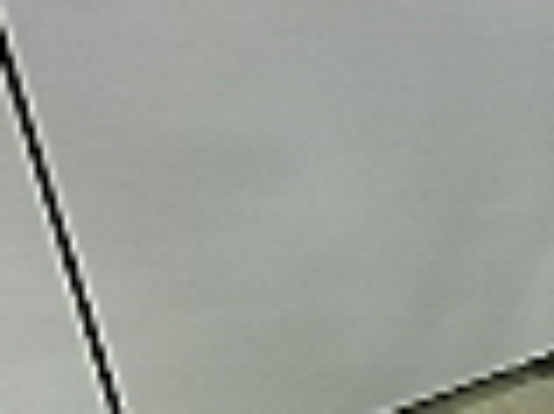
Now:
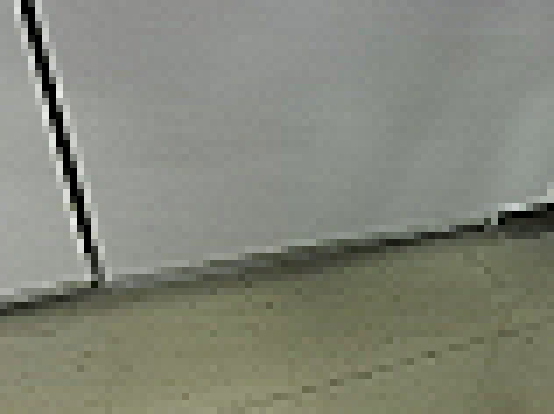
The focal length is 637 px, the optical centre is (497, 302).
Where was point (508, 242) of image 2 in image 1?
[535, 383]
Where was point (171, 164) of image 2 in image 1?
[208, 384]
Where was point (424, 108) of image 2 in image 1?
[439, 287]
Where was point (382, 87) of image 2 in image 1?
[398, 277]
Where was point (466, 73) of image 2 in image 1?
[475, 250]
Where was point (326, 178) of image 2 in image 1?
[353, 366]
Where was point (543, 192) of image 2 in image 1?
out of view
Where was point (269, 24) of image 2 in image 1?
[290, 247]
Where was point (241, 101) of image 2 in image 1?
[269, 316]
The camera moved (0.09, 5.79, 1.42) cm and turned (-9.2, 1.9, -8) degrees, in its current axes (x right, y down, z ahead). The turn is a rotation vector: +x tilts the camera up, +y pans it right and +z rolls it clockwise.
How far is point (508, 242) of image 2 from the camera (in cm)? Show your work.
In image 1: (535, 383)
Lens distortion: small
Without the rotation = (535, 383) rotated by (9.2, -1.9, 8) degrees = (509, 284)
Shift in y = 284 − 242 = 42 px
Pixels from centre = 284 − 302 = -18 px
Depth = (focal length × move down − pixels from centre × move ahead) / shift = (637 × 5.79 − (-18) × 1.42) / 42 = (3688.23 − (-25.56)) / 42 = 3713.79 / 42 = 88.4 cm
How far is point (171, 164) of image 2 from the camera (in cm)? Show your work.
In image 1: (208, 384)
Lens distortion: small
Without the rotation = (208, 384) rotated by (9.2, -1.9, 8) degrees = (181, 239)
Shift in y = 239 − 164 = 75 px
Pixels from centre = 239 − 302 = -63 px
Depth = (focal length × move down − pixels from centre × move ahead) / shift = (637 × 5.79 − (-63) × 1.42) / 75 = (3688.23 − (-89.46)) / 75 = 3777.69 / 75 = 50.4 cm
